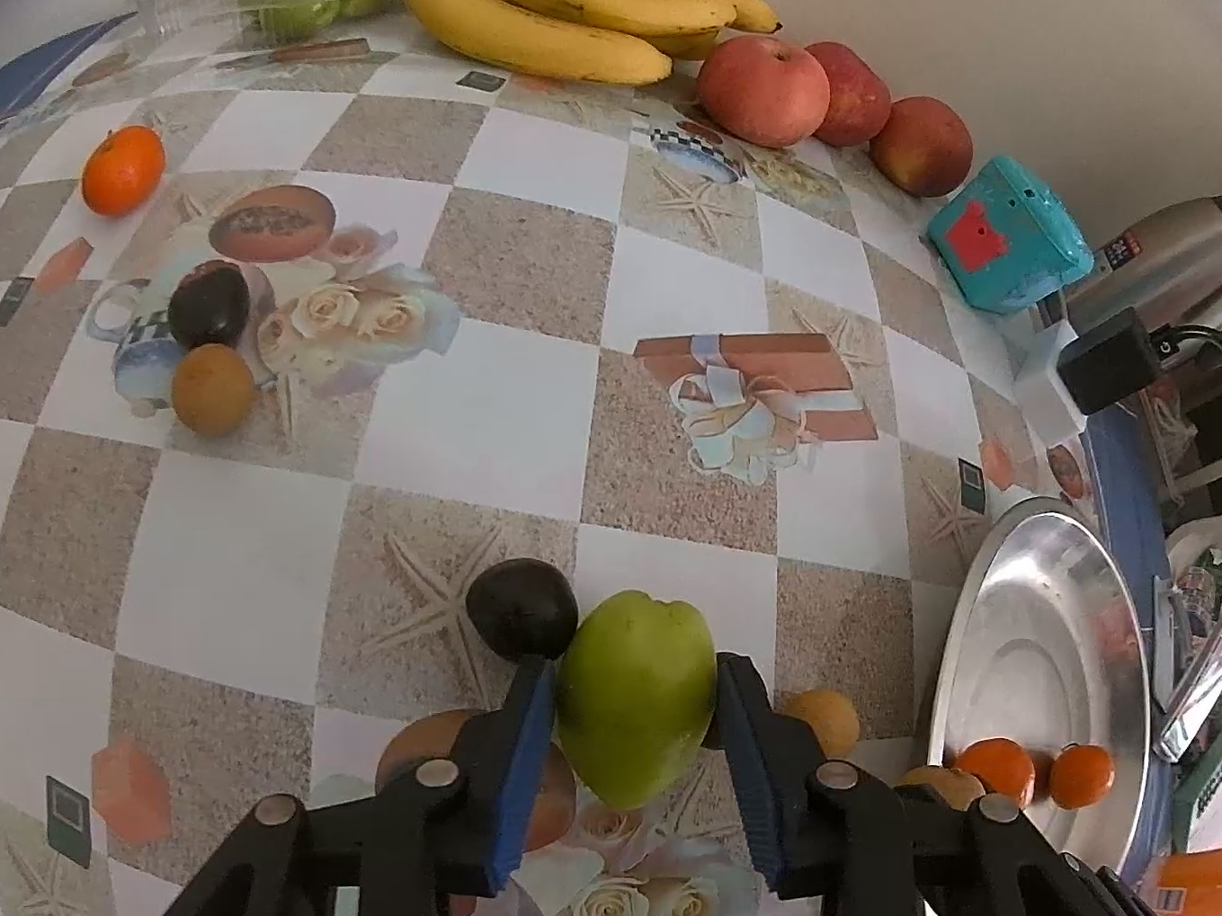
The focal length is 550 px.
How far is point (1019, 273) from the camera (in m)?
0.245
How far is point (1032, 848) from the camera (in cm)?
5.3
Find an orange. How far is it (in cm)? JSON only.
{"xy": [1003, 765], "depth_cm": 15.5}
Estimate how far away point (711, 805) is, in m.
0.147
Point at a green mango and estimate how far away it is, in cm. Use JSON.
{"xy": [637, 671], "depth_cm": 11.3}
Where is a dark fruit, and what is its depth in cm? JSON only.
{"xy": [522, 611], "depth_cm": 12.5}
